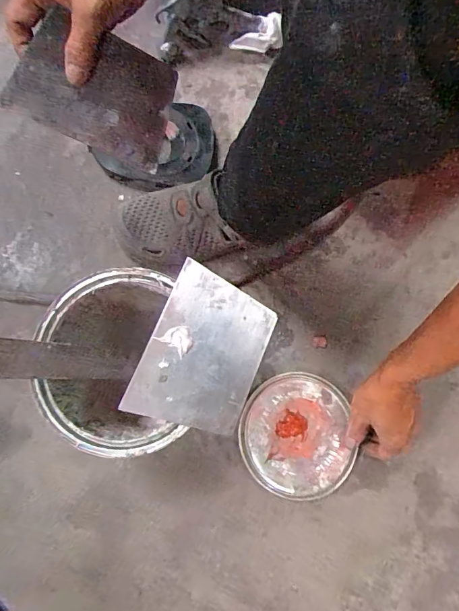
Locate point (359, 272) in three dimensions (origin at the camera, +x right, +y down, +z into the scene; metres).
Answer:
(0.195, -0.051, 0.613)

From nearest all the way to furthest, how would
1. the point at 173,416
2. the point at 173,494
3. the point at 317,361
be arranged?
the point at 173,416
the point at 173,494
the point at 317,361

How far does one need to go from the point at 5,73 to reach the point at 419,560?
92.6 centimetres

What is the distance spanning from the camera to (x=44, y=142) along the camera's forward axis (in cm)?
65.8

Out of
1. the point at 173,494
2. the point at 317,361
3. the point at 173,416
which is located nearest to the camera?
the point at 173,416

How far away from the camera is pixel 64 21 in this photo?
395 millimetres

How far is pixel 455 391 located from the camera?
0.59m

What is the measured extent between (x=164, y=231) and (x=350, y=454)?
38.6 cm

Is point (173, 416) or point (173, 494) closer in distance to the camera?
point (173, 416)

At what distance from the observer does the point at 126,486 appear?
0.53 m

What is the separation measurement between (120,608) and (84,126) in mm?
555

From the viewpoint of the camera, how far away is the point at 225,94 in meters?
0.63

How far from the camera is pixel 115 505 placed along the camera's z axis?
1.736 feet

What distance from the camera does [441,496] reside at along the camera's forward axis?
0.56m

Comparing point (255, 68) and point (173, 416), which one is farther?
point (255, 68)

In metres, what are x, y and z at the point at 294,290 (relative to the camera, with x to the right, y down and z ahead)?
(0.095, -0.024, 0.599)

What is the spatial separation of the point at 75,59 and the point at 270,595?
0.62 metres

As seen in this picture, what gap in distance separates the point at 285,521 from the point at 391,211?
1.516ft

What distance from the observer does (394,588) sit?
0.54 metres

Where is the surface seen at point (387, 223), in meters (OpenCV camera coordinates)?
(0.242, -0.128, 0.620)

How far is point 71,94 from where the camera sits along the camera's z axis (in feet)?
1.12

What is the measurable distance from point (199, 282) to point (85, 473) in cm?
31.5
